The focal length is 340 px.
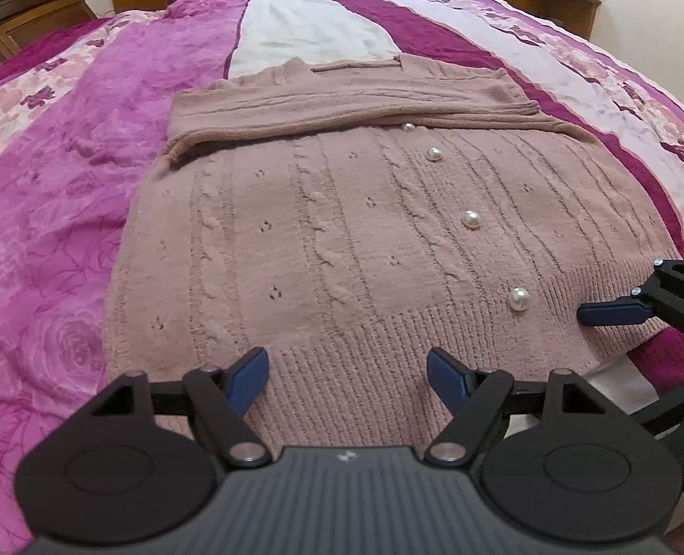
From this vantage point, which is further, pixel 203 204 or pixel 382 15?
pixel 382 15

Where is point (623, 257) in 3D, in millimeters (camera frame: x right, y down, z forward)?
(229, -15, 209)

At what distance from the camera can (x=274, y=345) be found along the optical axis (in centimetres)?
16.9

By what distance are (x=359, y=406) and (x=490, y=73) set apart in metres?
0.504

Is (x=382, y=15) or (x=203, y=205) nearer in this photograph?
(x=203, y=205)

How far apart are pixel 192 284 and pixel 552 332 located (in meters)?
0.217

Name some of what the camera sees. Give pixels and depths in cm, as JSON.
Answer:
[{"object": "bed cover", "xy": [67, 216], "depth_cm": 21.5}, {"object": "dusty-pink knitted cardigan", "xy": [343, 225], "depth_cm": 20.9}]

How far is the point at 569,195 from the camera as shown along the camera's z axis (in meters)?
0.241

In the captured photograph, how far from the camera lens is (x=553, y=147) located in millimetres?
282

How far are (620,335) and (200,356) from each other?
265mm

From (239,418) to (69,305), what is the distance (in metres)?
0.173

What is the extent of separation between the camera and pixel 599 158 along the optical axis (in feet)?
0.898

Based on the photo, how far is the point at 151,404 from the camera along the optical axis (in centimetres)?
7.4

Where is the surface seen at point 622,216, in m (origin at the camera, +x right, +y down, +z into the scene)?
(0.260, -0.055, 0.235)

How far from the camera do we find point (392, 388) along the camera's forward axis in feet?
0.545

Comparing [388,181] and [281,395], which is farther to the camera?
[388,181]

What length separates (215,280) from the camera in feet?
0.598

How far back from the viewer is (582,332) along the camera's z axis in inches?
7.34
